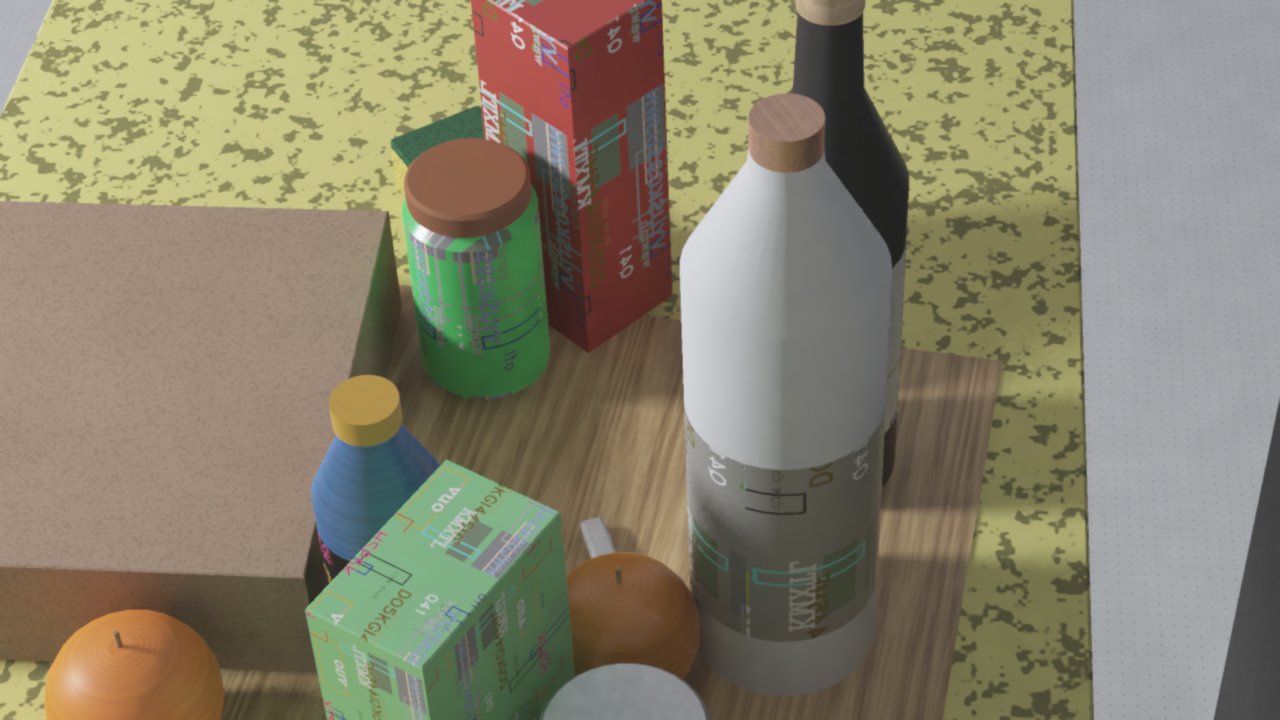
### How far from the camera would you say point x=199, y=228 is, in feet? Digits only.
4.3

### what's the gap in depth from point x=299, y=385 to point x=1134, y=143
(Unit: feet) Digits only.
5.2

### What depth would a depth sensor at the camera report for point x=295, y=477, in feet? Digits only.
3.9

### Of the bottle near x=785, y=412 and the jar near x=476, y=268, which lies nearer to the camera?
bottle

